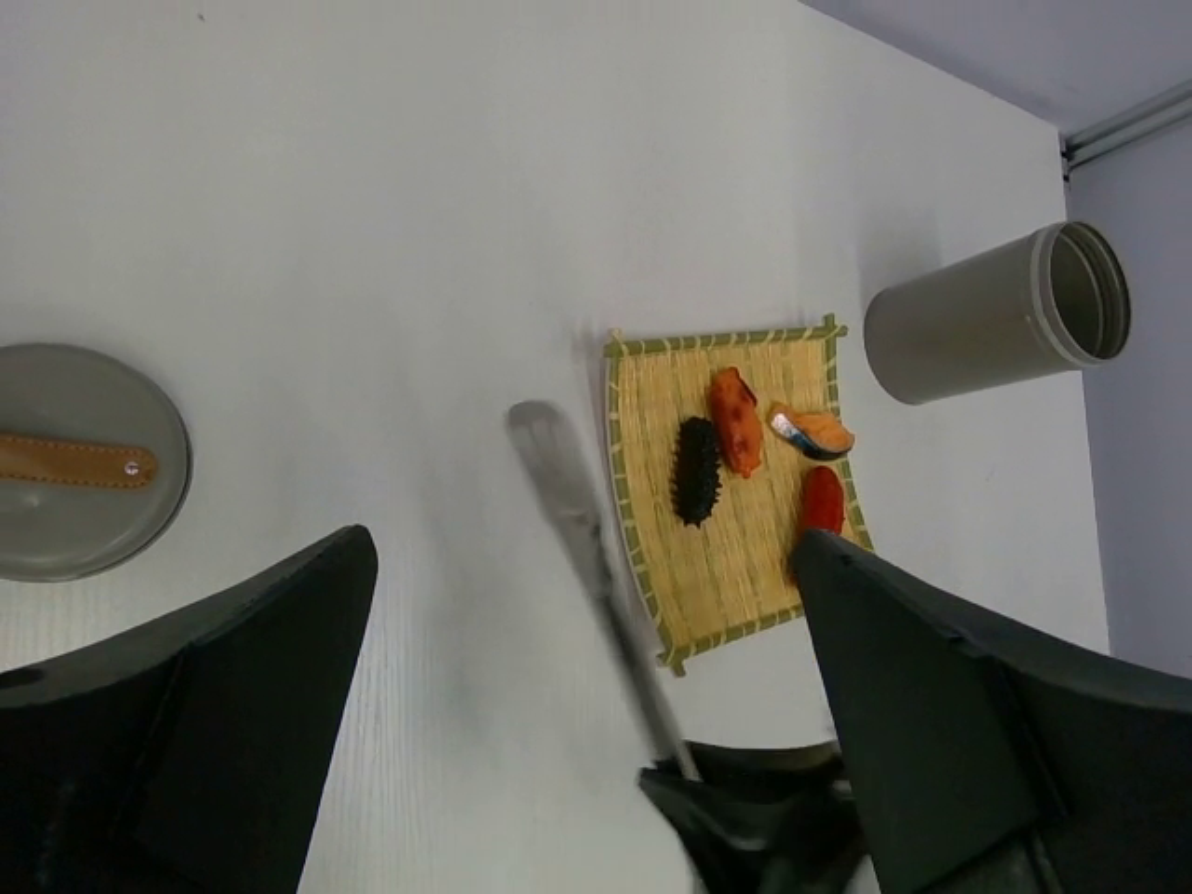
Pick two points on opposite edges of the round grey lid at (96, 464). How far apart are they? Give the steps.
Physical size ≈ 10.3 cm
Endpoints: (96, 352), (96, 574)
Apparent size = 574 - 352 = 222 px
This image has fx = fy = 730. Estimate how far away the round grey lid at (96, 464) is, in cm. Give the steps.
Distance from the camera = focal length × physical size / apparent size = 730 × 10.3 / 222 = 33.9 cm
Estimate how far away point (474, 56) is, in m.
0.466
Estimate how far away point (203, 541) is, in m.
0.359
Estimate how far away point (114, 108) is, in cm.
36.5
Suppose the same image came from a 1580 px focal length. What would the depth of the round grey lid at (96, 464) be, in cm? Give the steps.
Distance from the camera = focal length × physical size / apparent size = 1580 × 10.3 / 222 = 73.3 cm
